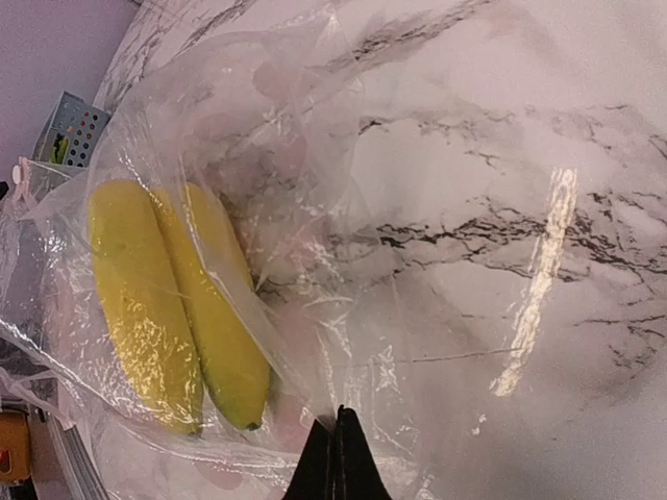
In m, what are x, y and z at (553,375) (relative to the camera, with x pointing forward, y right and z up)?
(0.085, 0.066, -0.037)

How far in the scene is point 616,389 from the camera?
72 mm

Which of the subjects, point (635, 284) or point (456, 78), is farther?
point (456, 78)

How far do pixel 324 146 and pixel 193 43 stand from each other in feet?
0.795

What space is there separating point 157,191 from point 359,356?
0.108m

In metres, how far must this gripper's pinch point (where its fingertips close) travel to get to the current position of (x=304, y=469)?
0.027

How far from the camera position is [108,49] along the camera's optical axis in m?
0.623

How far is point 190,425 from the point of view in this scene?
0.116 meters

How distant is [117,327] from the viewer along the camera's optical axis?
117 mm

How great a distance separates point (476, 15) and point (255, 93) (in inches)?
4.71

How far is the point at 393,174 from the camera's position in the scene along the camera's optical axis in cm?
13.2

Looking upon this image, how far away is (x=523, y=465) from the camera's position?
0.083 m

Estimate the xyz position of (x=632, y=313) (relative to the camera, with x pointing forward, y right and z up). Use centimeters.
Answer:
(7.4, 8.6, -1.8)

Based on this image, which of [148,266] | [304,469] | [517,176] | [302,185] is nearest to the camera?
[304,469]

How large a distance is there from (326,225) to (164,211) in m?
0.067

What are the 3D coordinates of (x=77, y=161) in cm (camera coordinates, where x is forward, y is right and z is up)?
(38.8, -32.6, 11.3)

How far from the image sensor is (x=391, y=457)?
0.109 metres

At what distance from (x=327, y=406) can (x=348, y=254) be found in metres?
0.058

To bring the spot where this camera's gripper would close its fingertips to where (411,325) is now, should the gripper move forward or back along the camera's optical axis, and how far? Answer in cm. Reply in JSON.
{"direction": "forward", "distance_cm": 2.3}

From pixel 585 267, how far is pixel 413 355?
0.204 ft

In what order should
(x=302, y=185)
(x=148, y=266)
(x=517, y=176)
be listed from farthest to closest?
(x=302, y=185) > (x=148, y=266) > (x=517, y=176)

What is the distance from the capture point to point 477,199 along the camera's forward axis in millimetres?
111

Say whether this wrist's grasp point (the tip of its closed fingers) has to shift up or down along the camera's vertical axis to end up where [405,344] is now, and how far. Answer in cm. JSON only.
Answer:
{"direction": "up", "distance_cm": 1.9}

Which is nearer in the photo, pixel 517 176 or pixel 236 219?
pixel 517 176

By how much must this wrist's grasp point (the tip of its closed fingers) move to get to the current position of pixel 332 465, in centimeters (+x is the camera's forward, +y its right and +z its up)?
(-2.0, 0.1, 0.1)

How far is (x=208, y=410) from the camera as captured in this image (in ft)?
0.398
